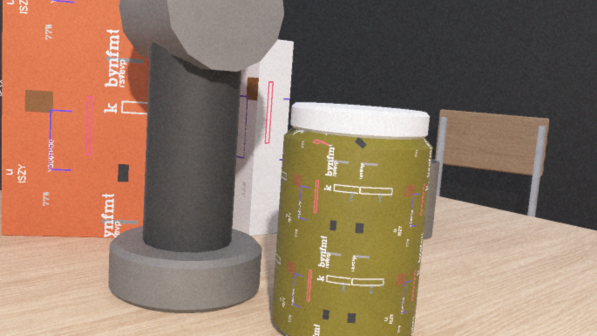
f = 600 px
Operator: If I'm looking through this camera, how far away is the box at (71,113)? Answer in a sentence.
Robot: It's roughly 52.0 cm from the lens.
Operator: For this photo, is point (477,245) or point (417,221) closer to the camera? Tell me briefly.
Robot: Point (417,221).
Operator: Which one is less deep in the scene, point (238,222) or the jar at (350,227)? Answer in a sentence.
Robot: The jar at (350,227) is closer to the camera.
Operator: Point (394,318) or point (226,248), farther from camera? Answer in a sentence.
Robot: It's point (226,248).
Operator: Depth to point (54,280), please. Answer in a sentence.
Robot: It's roughly 42.6 cm from the lens.
